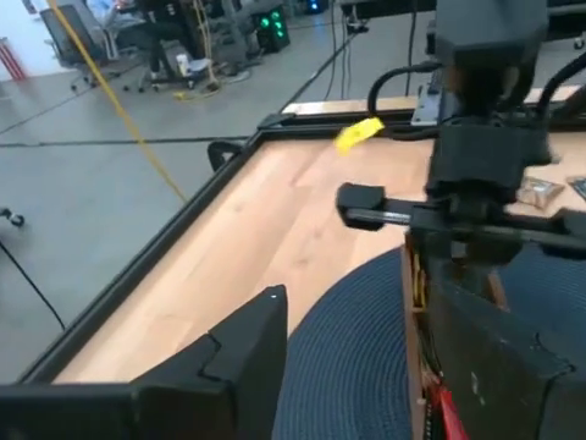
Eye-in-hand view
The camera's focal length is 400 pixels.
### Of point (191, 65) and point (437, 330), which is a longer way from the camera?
point (191, 65)

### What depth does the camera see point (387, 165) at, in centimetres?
around 59.7 cm

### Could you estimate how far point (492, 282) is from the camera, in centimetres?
around 27.6 cm

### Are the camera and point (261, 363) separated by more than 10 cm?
no

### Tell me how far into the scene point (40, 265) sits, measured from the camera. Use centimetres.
around 227.1 cm

